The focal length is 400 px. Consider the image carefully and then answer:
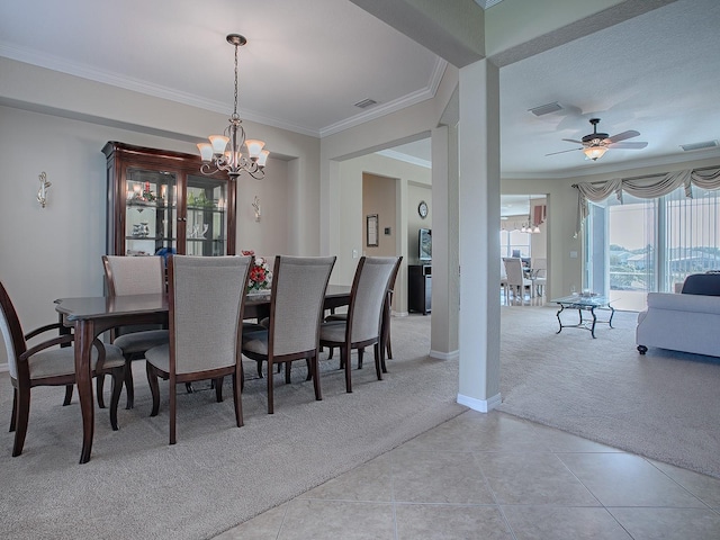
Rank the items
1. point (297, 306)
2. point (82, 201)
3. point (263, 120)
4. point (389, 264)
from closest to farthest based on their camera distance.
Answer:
point (297, 306), point (389, 264), point (82, 201), point (263, 120)

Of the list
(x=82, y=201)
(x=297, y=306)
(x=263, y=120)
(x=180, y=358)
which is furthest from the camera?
(x=263, y=120)

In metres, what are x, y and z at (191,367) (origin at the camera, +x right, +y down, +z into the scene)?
(-0.94, 0.54, 2.25)

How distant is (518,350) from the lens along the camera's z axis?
14.5ft

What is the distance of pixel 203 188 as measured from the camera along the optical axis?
4336 mm

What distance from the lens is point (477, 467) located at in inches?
76.2

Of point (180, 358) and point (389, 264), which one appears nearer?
point (180, 358)

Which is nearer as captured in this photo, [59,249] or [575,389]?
[575,389]

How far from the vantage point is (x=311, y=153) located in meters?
5.37

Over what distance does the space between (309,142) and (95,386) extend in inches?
145

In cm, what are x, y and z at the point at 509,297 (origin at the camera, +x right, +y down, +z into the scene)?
(340, 63, 923)

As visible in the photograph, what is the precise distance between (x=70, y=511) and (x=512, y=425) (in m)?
2.21

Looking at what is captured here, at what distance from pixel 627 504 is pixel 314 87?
3.97 metres

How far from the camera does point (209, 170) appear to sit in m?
4.31

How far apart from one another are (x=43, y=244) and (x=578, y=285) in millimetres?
8439

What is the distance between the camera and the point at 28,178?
3.60 meters

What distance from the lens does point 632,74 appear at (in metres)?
3.76

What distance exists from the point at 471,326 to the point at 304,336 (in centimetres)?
112

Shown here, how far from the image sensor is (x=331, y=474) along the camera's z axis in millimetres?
1864

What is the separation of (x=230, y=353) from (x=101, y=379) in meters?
0.93

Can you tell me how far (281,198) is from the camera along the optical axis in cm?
538

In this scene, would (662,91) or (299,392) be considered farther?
(662,91)

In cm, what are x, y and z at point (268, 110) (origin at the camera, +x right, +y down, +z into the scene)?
(-106, -183, 466)
